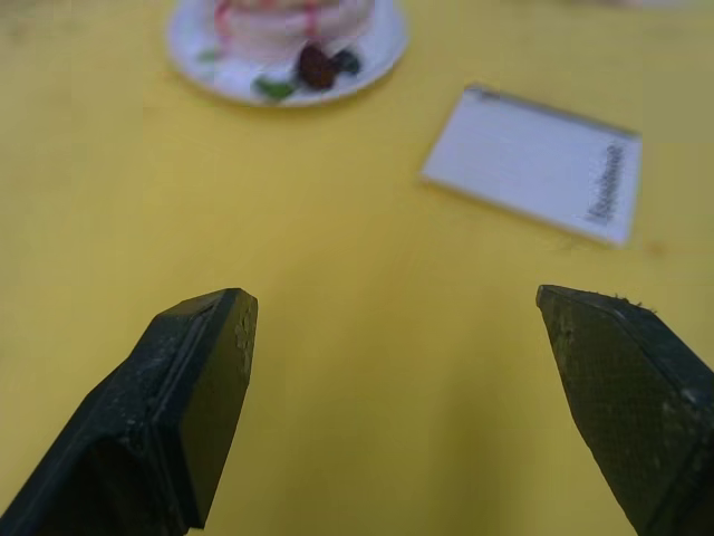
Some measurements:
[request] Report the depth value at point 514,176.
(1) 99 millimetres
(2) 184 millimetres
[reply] (2)
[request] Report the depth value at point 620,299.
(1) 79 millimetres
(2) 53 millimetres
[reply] (1)
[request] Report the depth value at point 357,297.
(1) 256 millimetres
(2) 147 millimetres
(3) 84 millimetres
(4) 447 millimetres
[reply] (2)
